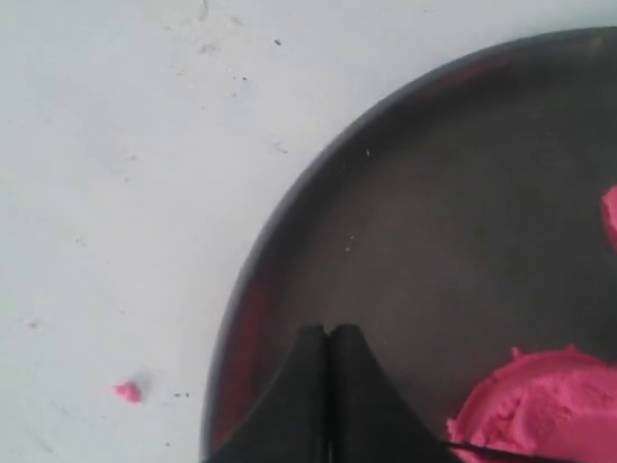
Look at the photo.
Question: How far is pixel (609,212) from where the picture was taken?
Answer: 185mm

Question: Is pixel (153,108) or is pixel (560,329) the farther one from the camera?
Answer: pixel (153,108)

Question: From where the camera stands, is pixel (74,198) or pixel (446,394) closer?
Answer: pixel (446,394)

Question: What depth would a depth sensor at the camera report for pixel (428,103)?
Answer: 195mm

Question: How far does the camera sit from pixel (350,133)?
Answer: 196mm

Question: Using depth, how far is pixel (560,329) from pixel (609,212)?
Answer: 44mm

